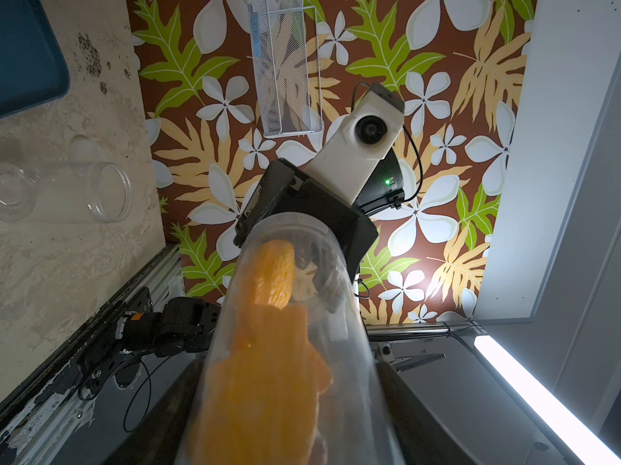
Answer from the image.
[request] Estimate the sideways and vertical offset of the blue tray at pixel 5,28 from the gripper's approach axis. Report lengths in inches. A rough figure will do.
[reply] 12 in left, 6 in up.
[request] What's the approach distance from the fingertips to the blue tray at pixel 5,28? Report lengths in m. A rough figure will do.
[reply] 0.29 m.
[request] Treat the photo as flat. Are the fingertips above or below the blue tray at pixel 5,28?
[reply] Below.
